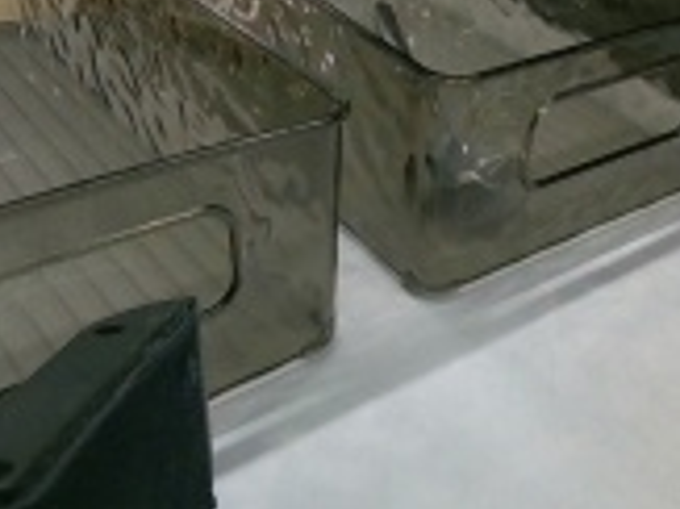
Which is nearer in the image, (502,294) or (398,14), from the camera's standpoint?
(502,294)

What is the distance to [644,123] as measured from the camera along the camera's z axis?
37.4 cm

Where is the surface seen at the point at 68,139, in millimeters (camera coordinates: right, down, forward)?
(-98, -42, 354)

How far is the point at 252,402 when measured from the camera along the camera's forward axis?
0.818 feet

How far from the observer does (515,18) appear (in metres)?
0.424

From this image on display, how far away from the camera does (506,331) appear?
0.274 m

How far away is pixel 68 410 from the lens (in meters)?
0.079

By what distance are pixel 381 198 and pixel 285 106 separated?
0.048m

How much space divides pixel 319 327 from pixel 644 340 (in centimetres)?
10.0

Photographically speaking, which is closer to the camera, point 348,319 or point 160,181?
point 160,181

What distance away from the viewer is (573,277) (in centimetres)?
29.6

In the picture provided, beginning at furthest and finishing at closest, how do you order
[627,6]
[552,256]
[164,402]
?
[627,6] → [552,256] → [164,402]

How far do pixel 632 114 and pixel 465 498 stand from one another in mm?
218

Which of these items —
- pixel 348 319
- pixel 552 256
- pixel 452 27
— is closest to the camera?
pixel 348 319

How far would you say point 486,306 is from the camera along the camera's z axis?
0.929 feet

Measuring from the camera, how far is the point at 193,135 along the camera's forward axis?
12.14 inches

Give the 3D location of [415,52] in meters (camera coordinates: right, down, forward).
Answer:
(0.036, -0.095, 0.427)

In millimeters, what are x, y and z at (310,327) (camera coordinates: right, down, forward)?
(-7, 21, 258)

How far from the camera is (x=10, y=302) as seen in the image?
11.02 inches

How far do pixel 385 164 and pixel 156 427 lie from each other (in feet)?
0.628

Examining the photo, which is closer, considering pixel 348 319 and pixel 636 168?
pixel 348 319

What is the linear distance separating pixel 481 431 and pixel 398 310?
0.054 m

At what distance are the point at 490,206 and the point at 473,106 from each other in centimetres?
3.9
